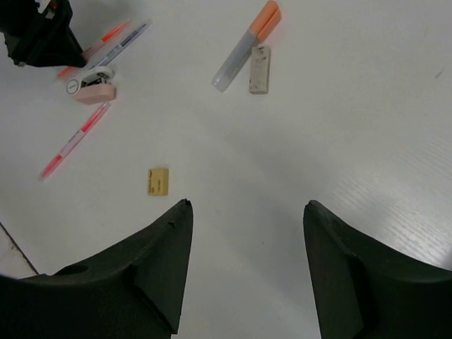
fingertip-to-pen located at (x=103, y=107) lateral offset: 202 millimetres to the left
gripper advance to level with the pen located at (x=103, y=107): 272 millimetres
